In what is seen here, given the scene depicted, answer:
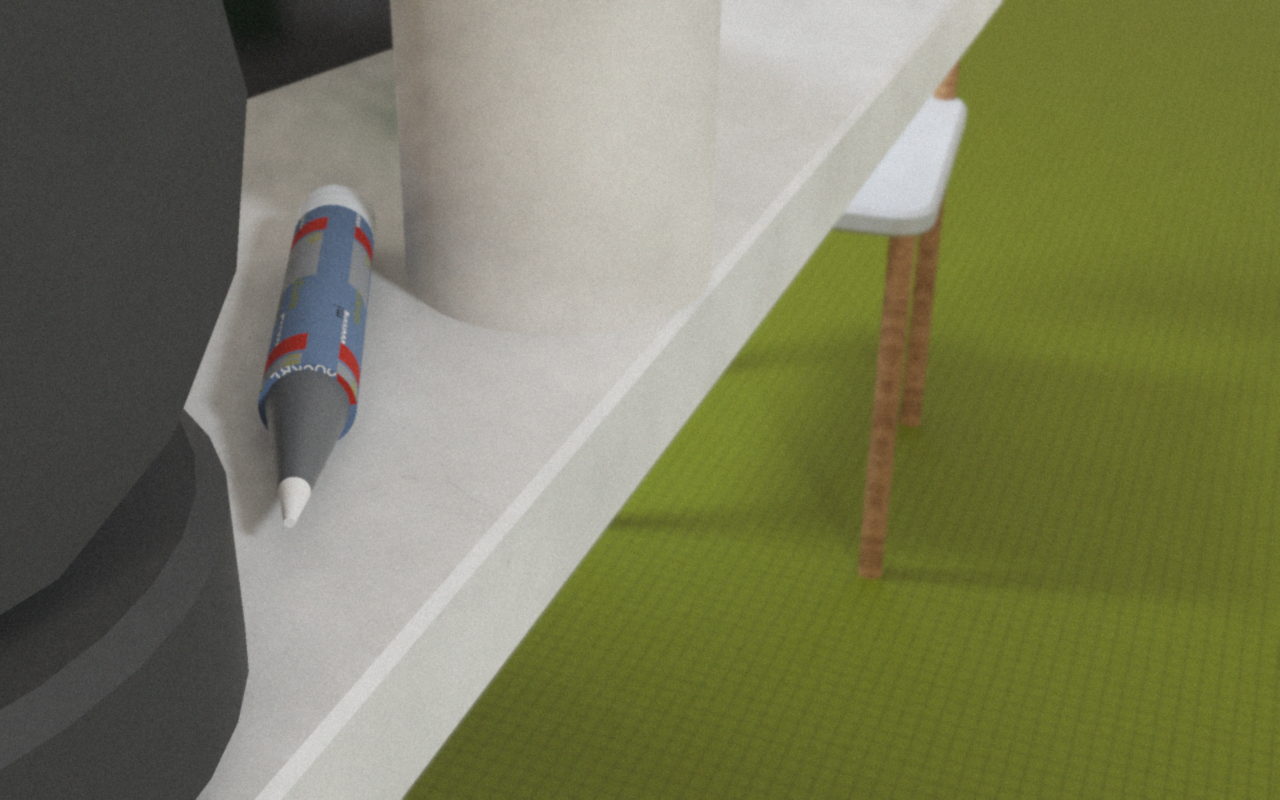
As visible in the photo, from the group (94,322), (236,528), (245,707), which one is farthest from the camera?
(236,528)

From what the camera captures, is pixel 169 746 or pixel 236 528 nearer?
pixel 169 746

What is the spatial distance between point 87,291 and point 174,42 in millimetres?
31

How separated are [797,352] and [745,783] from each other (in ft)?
3.111

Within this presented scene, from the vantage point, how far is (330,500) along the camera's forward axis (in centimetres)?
28.7

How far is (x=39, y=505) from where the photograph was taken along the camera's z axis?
189mm

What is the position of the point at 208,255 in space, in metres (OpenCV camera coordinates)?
(-0.054, -0.018, 0.203)

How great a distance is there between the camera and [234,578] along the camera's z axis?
0.228 m

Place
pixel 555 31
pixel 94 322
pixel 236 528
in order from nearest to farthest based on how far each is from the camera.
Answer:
pixel 94 322, pixel 236 528, pixel 555 31

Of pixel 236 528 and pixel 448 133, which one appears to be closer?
pixel 236 528

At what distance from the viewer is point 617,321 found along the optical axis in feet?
1.141

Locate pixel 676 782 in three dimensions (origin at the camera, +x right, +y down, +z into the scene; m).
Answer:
(0.036, 0.374, 1.593)

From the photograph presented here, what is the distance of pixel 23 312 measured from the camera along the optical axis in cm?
18.0

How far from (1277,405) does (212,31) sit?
2.305m

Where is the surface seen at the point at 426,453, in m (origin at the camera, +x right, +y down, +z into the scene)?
(-0.040, 0.010, 0.302)

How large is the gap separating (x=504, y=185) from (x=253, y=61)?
0.595 ft

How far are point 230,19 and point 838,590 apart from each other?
1.493 meters

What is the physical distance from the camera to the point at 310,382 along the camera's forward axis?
11.50 inches

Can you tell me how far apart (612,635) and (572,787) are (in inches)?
9.78

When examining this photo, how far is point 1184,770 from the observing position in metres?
1.618

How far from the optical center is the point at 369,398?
1.052 ft

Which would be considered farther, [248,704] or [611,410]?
[611,410]

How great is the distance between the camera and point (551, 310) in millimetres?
343
